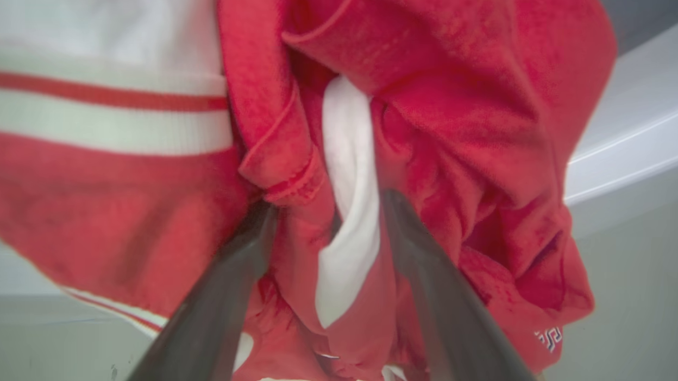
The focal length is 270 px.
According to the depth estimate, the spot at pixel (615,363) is thirty-three centimetres from the camera.
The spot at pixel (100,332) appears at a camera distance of thirty-eight centimetres.
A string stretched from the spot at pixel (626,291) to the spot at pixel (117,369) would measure seventy-three centimetres.
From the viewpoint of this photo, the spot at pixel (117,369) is thirty-six centimetres away.
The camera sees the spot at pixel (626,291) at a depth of thirty-six centimetres.
